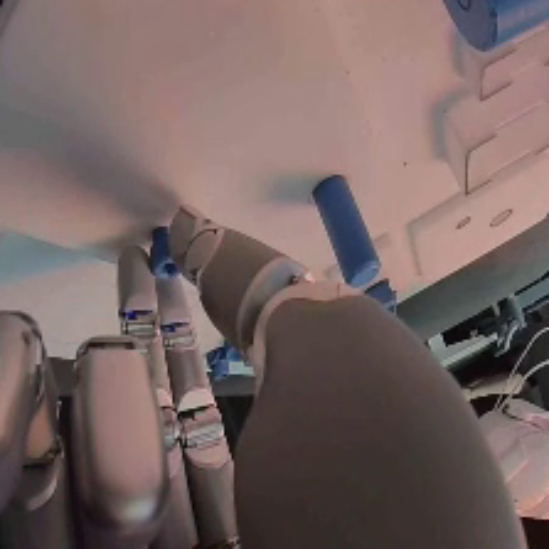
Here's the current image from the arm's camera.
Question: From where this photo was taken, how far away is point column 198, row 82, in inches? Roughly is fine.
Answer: 4 inches

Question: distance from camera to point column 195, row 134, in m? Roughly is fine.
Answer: 0.10 meters

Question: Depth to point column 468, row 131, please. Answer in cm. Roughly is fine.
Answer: 14 centimeters

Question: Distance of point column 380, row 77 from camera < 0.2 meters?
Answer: yep

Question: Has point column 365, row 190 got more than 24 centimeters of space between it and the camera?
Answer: nope

